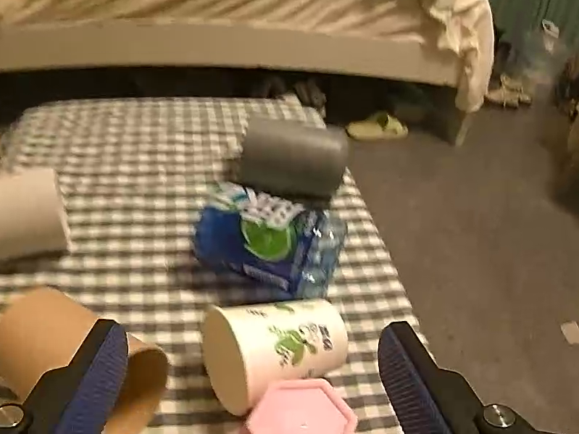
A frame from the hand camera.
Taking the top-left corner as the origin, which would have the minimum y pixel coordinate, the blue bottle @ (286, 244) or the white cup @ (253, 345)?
the blue bottle
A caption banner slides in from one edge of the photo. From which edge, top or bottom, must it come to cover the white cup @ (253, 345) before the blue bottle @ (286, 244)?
bottom
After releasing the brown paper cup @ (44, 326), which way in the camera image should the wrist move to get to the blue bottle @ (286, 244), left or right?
right
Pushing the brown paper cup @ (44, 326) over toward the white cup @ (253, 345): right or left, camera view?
right
